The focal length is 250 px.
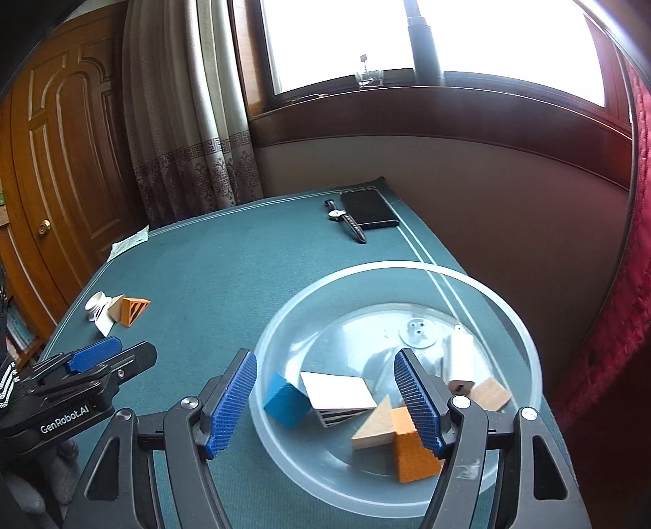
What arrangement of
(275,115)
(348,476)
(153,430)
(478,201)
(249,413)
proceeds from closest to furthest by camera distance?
(153,430)
(348,476)
(249,413)
(478,201)
(275,115)

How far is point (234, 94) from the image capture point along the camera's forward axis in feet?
1.89

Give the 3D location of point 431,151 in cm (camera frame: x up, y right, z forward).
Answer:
(28.4, 22.0, 44.0)

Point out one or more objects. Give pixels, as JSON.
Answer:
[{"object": "clear round plastic bowl", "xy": [525, 346]}]

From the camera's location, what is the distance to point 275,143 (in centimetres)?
66.5

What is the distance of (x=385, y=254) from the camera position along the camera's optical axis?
0.33 m

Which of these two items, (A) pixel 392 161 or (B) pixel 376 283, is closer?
(B) pixel 376 283

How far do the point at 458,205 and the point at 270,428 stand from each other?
53.3cm

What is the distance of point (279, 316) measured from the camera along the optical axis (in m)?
0.22

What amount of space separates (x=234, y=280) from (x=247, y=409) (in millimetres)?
194

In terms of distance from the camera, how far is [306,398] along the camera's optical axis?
16.3cm

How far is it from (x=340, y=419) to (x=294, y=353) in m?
0.07

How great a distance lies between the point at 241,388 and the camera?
9.5 centimetres

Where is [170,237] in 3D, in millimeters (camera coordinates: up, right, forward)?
(118, -373, 505)

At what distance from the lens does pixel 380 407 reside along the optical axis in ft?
0.47

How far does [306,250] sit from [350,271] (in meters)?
0.12

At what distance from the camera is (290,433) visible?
15.2cm

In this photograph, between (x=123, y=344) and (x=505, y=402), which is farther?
(x=123, y=344)
